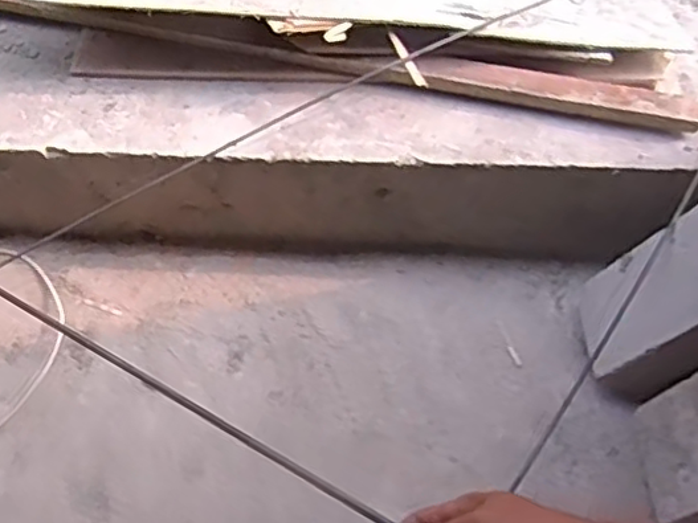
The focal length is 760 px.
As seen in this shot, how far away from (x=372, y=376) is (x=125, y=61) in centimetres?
81.3

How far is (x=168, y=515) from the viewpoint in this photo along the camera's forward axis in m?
1.379

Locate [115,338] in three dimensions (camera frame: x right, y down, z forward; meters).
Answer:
(-0.477, 0.158, 1.531)

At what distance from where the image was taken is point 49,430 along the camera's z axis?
141.7cm

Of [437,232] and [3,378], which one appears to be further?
[437,232]

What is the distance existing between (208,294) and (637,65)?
94.7 centimetres

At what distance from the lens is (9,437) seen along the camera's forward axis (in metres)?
1.395

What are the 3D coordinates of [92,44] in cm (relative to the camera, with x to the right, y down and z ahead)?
(-54.3, -46.0, 151.8)

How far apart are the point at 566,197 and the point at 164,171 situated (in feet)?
2.528

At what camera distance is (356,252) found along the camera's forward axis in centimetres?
168.2

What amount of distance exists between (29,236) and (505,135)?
40.90 inches

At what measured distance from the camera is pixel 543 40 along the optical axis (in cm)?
151.1

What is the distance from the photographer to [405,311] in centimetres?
160.0

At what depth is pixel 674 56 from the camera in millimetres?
1540

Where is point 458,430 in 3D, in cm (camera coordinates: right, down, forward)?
(18.4, 29.5, 147.5)

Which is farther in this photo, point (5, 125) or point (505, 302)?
point (505, 302)

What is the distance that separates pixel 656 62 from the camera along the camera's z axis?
153.1cm

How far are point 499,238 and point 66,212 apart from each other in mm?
912

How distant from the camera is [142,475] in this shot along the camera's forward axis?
140.4 cm

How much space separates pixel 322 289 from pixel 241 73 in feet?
1.582
